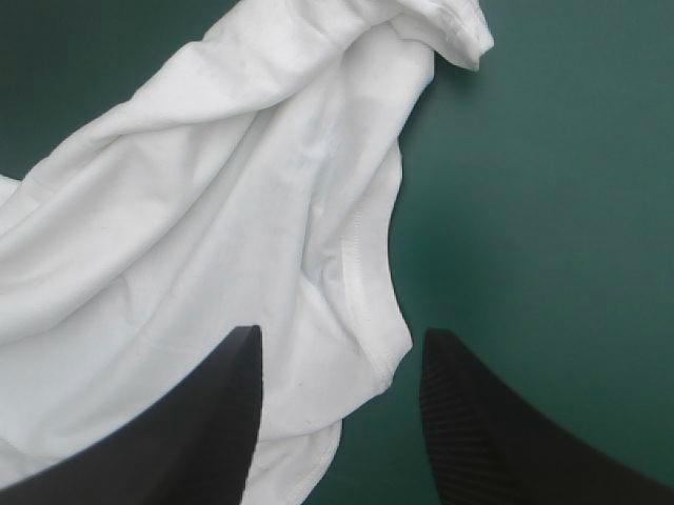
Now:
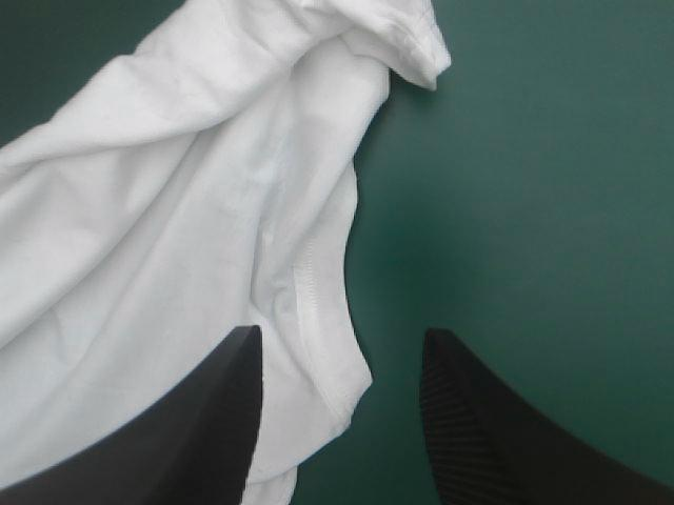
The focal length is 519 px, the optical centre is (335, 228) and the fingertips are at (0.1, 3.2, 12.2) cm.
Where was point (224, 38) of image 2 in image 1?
[285, 24]
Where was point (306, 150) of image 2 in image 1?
[356, 128]
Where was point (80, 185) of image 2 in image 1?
[154, 159]
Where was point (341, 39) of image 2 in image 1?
[390, 24]
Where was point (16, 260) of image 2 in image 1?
[94, 228]
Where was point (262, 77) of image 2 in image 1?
[319, 60]
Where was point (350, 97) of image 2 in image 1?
[398, 78]
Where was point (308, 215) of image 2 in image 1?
[356, 189]
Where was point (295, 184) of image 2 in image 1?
[345, 160]
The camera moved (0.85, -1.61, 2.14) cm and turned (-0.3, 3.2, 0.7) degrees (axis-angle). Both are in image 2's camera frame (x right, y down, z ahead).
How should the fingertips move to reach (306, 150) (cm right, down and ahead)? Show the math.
Same point in image 1: (356, 128)
Lens distortion: small
Corrected for the turn = (356, 128) rotated by (0.3, -3.2, -0.7) degrees = (326, 125)
Parallax in y = 125 - 150 = -25 px
Pixels from centre = 125 - 228 = -103 px
Depth = (focal length × move down - pixels from centre × move ahead) / parallax = (519 × (-1.61) - (-103) × 2.14) / (-25) = (-835.59 - (-220.42)) / (-25) = -615.17 / (-25) = 24.6 cm
Right of the camera = (x - centre x) × depth / focal length = (306 - 335) × 24.6 / 519 = -1.4 cm
Down from the camera = (y - centre y) × depth / focal length = (150 - 228) × 24.6 / 519 = -3.7 cm
From the fingertips = (right, down, depth) - fingertips = (-1.4, -3.7, 24.6) - (0.1, 3.2, 12.2) = (-1.5, -6.9, 12.4) cm
If I closed now, would that point be between the fingertips? no
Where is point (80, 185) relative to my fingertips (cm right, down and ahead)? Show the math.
Same point in image 1: (154, 159)
Lens distortion: small
Corrected for the turn = (154, 159) rotated by (0.3, -3.2, -0.7) degrees = (120, 157)
Parallax in x = 120 - 80 = 40 px
Pixels from centre = 120 - 335 = -215 px
Depth = (focal length × move right - pixels from centre × move ahead) / parallax = (519 × 0.85 - (-215) × 2.14) / 40 = (441.15 - (-460.1)) / 40 = 901.25 / 40 = 22.5 cm
Right of the camera ≈ -10.9 cm
Down from the camera ≈ -1.8 cm
From the fingertips = (right, down, depth) - fingertips = (-10.9, -1.8, 22.5) - (0.1, 3.2, 12.2) = (-11.0, -5.0, 10.3) cm
If I closed now, would that point be between the fingertips? no
